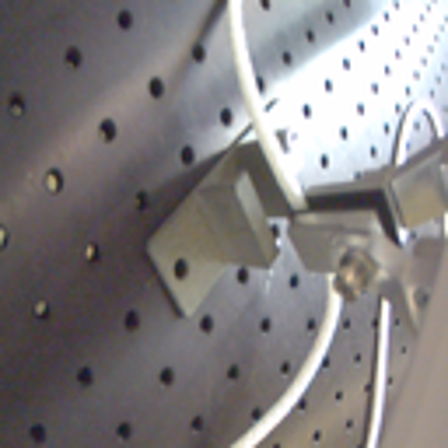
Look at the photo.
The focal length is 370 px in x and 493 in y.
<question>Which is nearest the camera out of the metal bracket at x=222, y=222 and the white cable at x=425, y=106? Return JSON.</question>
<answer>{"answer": "metal bracket"}</answer>
